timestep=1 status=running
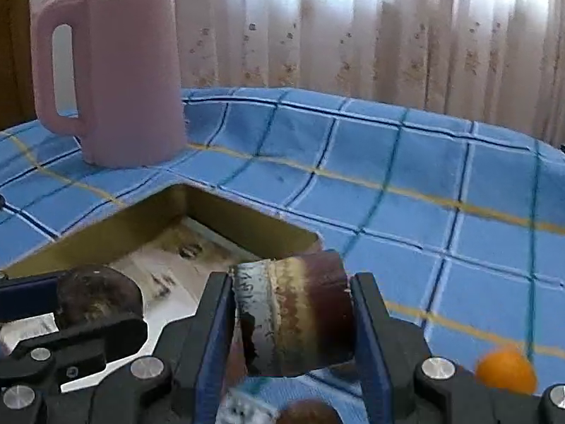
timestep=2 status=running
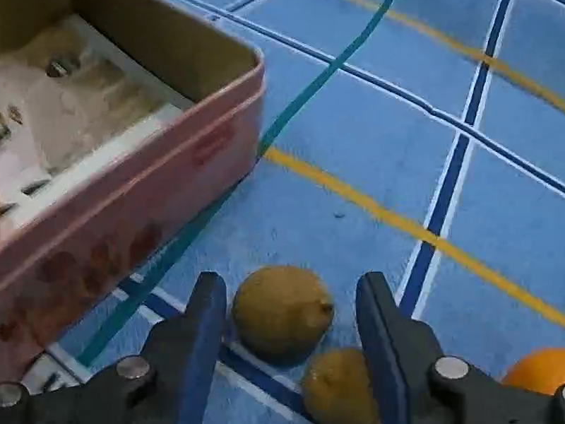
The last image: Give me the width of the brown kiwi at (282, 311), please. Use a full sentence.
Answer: A gripper closing on the brown kiwi at (282, 311) needs an opening of about 1.1 in.
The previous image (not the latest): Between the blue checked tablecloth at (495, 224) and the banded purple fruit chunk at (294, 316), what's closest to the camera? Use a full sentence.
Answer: Looking at the blue checked tablecloth at (495, 224) and the banded purple fruit chunk at (294, 316), the camera sits closer to the banded purple fruit chunk.
